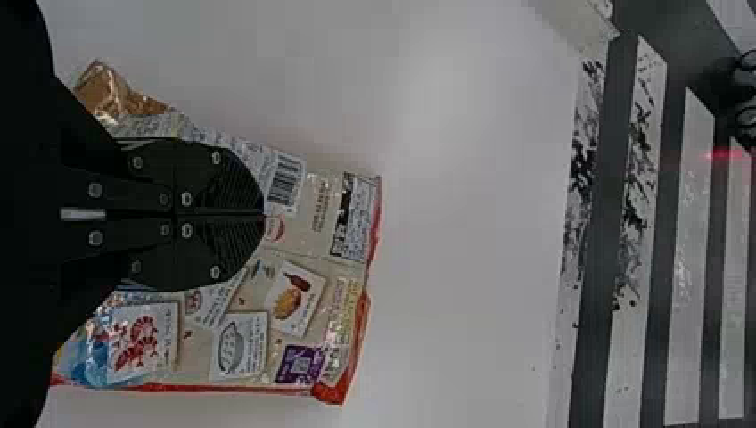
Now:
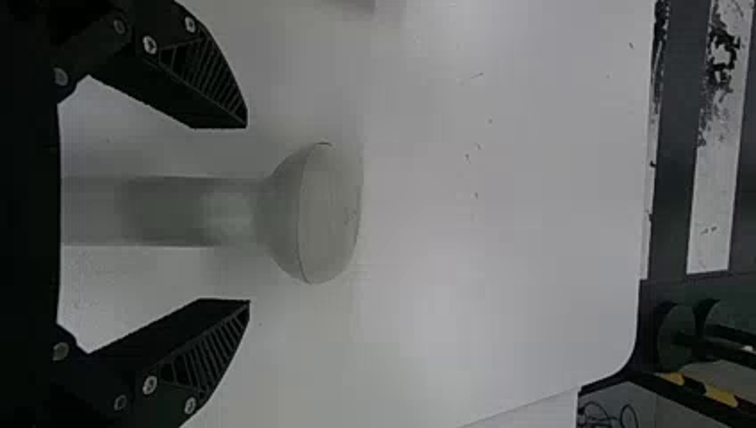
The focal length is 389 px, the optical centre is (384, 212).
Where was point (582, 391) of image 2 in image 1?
out of view
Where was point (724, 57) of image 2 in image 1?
[635, 235]
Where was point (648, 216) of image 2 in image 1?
[568, 373]
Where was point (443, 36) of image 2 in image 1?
[373, 409]
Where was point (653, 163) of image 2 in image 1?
[575, 324]
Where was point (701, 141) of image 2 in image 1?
[616, 306]
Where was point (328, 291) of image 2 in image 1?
out of view
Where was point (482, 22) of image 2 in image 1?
[409, 387]
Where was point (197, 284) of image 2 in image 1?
out of view
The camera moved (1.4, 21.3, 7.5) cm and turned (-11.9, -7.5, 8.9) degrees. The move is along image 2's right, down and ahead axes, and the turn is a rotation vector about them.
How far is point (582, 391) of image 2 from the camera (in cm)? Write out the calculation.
Match in image 1: out of view, so can't triangulate
Depth by eye: about 156.0 cm
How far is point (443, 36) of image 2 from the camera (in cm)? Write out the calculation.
Match in image 1: (373, 409)
Lens distortion: small
Without the rotation = (373, 409) rotated by (11.9, 7.5, -8.9) degrees = (446, 313)
Parallax in y = 313 - 36 = 277 px
Pixels from centre = 313 - 212 = 101 px
Depth = (focal length * move down - pixels from centre * move ahead) / parallax = (389 * 21.3 - 101 * 7.5) / 277 = (8285.7 - 757.5) / 277 = 7528.2 / 277 = 27.2 cm
